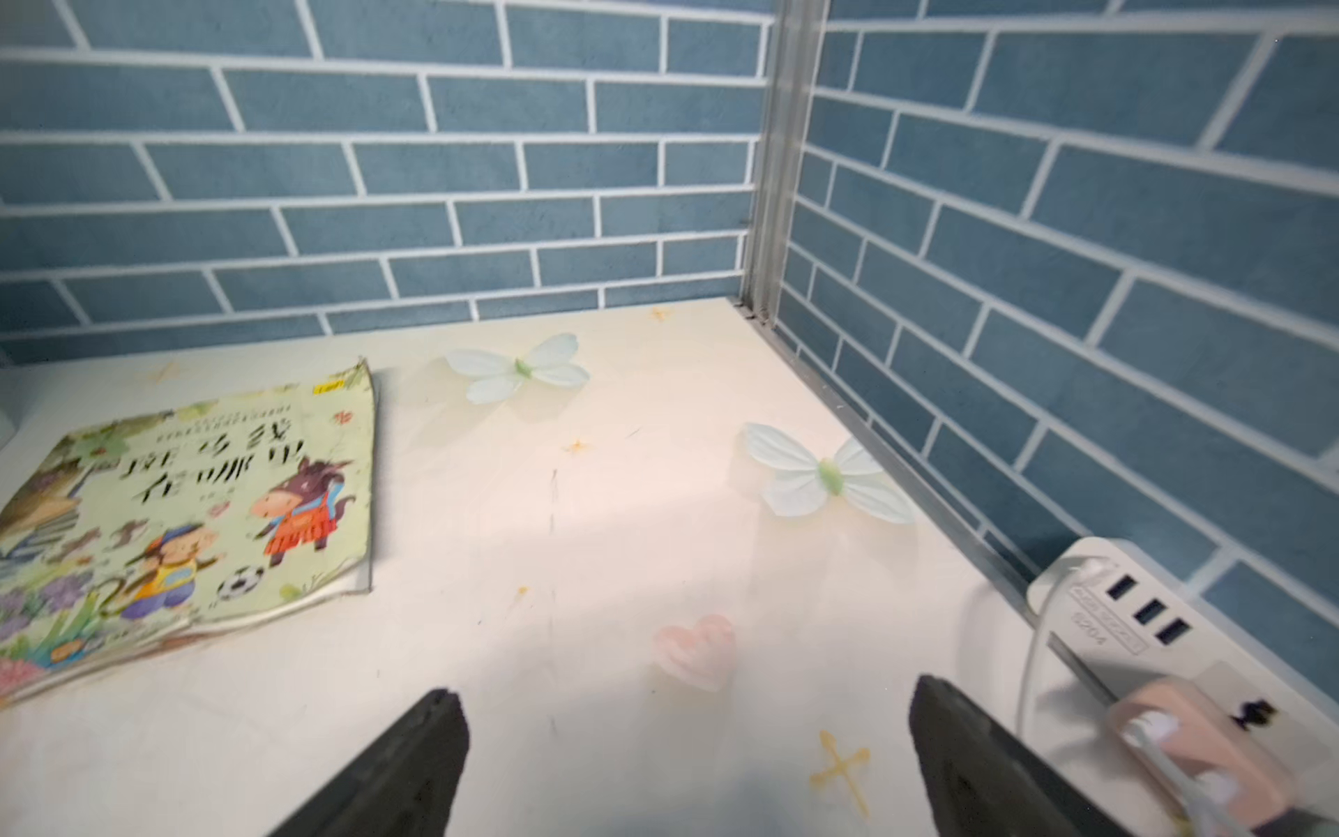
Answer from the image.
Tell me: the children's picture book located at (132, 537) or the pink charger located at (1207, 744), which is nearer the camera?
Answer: the pink charger
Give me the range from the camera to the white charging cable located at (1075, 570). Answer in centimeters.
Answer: about 21.9 centimetres
